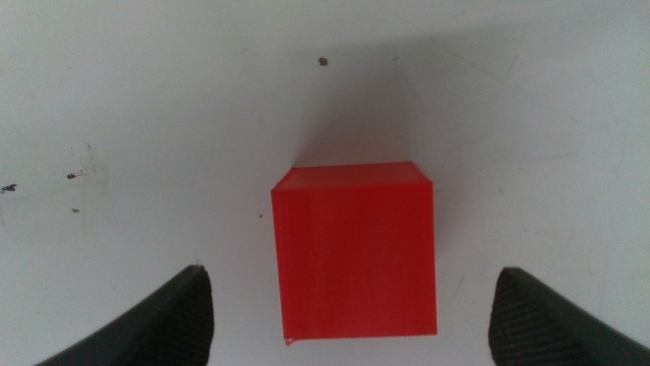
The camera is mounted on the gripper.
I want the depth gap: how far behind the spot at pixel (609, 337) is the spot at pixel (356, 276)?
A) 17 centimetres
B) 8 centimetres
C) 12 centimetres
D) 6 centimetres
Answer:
D
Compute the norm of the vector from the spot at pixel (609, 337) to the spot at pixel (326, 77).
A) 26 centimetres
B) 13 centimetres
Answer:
B
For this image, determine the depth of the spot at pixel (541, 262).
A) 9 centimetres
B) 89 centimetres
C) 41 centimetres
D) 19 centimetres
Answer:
D
